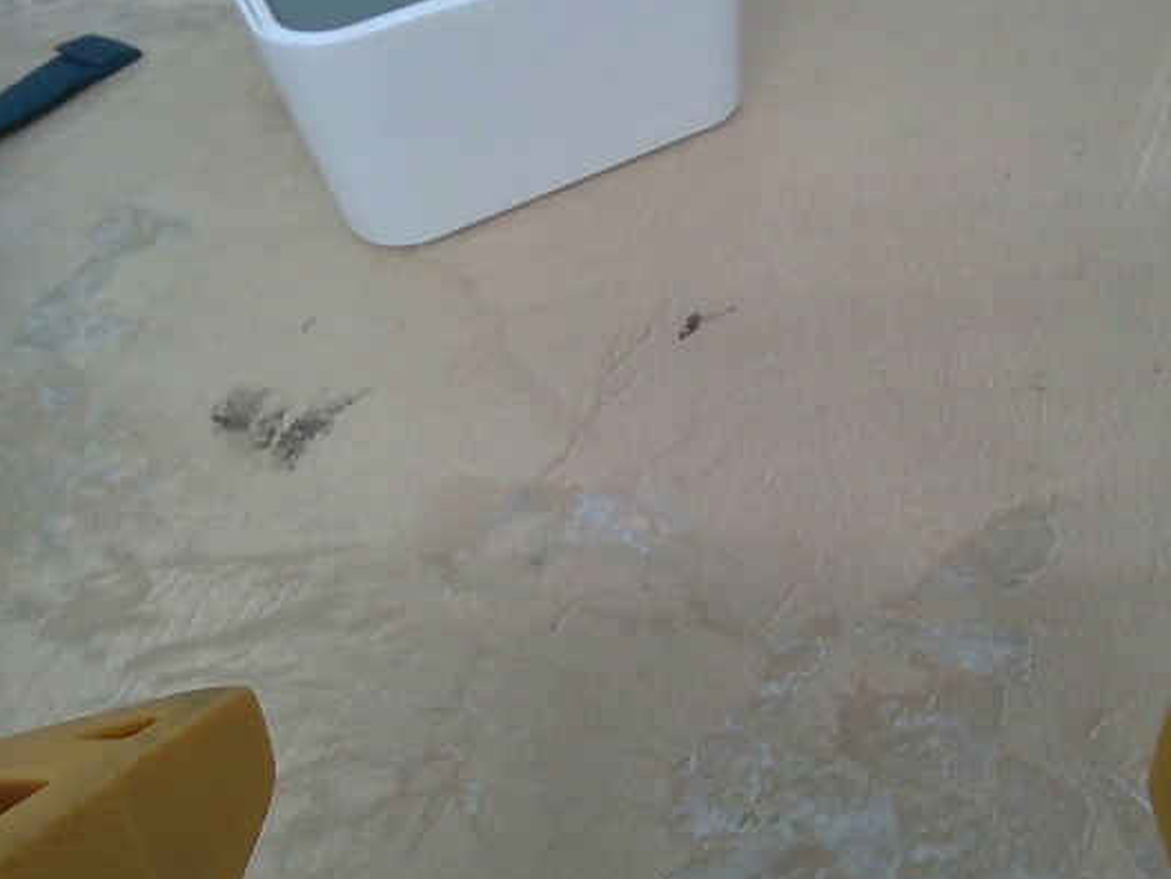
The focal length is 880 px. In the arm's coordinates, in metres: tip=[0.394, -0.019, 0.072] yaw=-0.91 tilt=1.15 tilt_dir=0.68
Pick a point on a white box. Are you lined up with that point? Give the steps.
White box: pixel (508, 90)
Where the gripper would land if lowered straight down: (725, 864)
Error right in the image ≈ -0.051 m
Error up in the image ≈ 0.161 m
Image right, in the arm's axes = (cos(yaw), sin(yaw)) = (cos(-0.91), sin(-0.91)) = (0.614, -0.790)
Image up, in the arm's axes = (-sin(yaw), cos(yaw)) = (0.790, 0.614)
Move = error right × image right + error up × image up = -0.051 × (0.614, -0.790) + 0.161 × (0.790, 0.614) = (0.096, 0.139) m
Goal = tip + move = (0.394, -0.019) + (0.096, 0.139) = (0.490, 0.120) m
Distance to move = √(0.096² + 0.139²) = 0.169 m
Lined up (within 0.02 m)? 0.169 ≥ 0.02, so no
